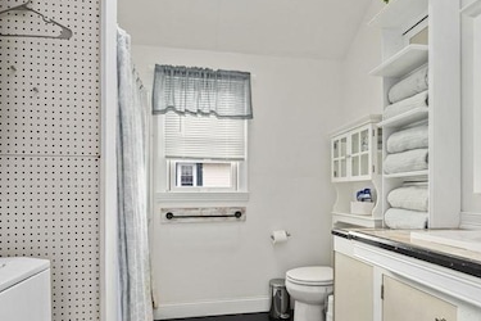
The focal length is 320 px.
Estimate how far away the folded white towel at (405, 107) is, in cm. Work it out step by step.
Edges: (383, 113), (428, 98)
Physical size ≈ 27.7 cm
Size in pixels = √((428 − 383)² + (113 − 98)²) = 47 px
Distance from the camera = focal length × physical size ÷ size in pixels = 320 × 27.7 ÷ 47 = 188.6 cm
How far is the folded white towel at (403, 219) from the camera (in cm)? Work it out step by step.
Edges: (384, 217), (427, 222)
Physical size ≈ 25.5 cm
Size in pixels = √((427 − 384)² + (222 − 217)²) = 43 px
Distance from the camera = focal length × physical size ÷ size in pixels = 320 × 25.5 ÷ 43 = 189.8 cm
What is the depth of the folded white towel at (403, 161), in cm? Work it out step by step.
Edges: (383, 164), (428, 159)
Physical size ≈ 26.5 cm
Size in pixels = √((428 − 383)² + (164 − 159)²) = 45 px
Distance from the camera = focal length × physical size ÷ size in pixels = 320 × 26.5 ÷ 45 = 188.4 cm
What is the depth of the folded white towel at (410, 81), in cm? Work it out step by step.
Edges: (387, 99), (428, 74)
Physical size ≈ 28.0 cm
Size in pixels = √((428 − 387)² + (99 − 74)²) = 48 px
Distance from the camera = focal length × physical size ÷ size in pixels = 320 × 28.0 ÷ 48 = 186.7 cm
